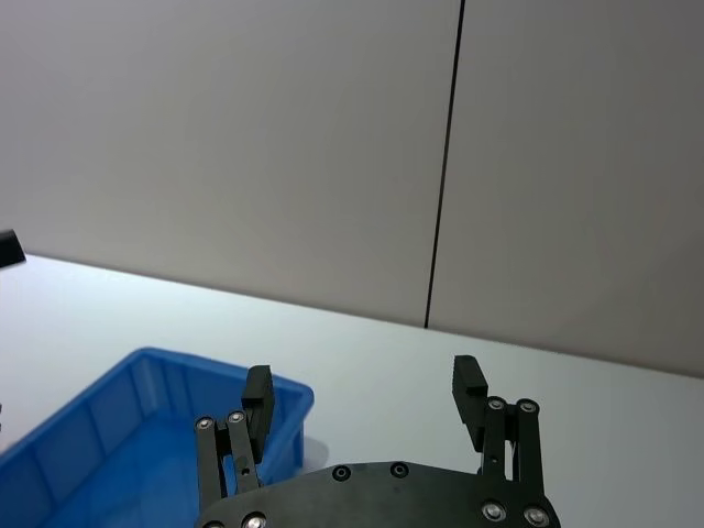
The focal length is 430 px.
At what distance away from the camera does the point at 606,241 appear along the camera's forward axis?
0.460m

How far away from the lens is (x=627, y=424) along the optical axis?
0.424m

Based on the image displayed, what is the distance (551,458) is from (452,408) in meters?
0.097

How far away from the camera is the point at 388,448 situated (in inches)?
15.51

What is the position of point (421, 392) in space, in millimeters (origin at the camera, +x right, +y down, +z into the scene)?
(77, 136, 460)

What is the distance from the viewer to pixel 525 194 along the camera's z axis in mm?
468

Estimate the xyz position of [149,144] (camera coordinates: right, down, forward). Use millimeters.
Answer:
(-277, -166, 595)

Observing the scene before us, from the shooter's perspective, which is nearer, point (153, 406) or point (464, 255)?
point (153, 406)

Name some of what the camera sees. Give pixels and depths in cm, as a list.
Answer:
- box (220, 380): 37.6 cm

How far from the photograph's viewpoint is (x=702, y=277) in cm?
44.3

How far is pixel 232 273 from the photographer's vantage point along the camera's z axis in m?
0.636

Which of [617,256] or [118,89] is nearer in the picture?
[617,256]

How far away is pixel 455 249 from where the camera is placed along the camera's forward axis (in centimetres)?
52.0

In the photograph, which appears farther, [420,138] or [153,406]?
[420,138]

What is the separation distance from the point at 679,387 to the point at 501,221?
0.266 metres

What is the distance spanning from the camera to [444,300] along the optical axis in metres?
0.553

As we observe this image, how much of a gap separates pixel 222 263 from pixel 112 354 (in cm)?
19.3

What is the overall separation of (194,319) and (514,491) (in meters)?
0.529
